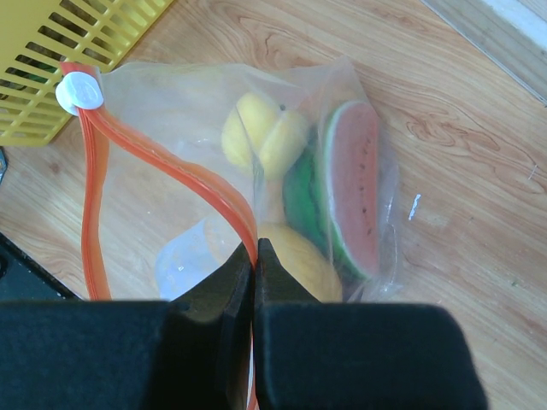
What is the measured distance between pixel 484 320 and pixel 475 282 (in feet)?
0.115

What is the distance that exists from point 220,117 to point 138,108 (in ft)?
0.335

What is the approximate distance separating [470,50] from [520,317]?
24.4cm

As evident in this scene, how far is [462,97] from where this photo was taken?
303mm

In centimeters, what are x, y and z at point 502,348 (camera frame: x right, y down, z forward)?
(20.7, 13.1, 29.4)

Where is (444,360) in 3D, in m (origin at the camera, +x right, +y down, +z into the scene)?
(0.016, 0.014, 0.030)

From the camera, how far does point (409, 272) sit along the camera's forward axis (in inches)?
12.31

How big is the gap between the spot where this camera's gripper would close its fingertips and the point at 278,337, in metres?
0.118

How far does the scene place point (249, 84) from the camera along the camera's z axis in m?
0.354

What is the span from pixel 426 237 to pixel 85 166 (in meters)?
0.388

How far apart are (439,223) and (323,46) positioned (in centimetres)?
20.7

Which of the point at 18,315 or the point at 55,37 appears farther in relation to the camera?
the point at 55,37

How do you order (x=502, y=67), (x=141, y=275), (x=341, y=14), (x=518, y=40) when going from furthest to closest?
(x=141, y=275) > (x=341, y=14) > (x=502, y=67) > (x=518, y=40)

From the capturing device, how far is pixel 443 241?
30.6 centimetres

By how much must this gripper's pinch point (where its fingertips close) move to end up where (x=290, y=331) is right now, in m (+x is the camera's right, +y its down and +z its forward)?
(0.008, -0.007, -0.118)

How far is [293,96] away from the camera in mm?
341

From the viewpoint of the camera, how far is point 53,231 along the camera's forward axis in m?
0.409

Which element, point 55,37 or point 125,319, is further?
point 55,37

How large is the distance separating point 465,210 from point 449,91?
111 millimetres

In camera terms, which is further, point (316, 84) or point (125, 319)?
point (316, 84)

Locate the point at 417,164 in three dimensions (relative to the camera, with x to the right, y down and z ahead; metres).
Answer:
(0.138, -0.036, 0.312)

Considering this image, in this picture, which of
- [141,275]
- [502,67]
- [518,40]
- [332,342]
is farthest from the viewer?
[141,275]

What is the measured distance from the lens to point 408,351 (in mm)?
30

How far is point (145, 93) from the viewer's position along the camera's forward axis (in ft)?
1.260

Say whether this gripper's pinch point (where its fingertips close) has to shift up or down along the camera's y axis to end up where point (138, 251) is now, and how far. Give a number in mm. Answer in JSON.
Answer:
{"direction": "down", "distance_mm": 36}

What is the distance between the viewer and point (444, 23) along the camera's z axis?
0.307 meters

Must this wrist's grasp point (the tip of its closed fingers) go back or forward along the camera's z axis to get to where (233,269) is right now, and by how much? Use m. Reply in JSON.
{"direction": "back", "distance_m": 0.045}
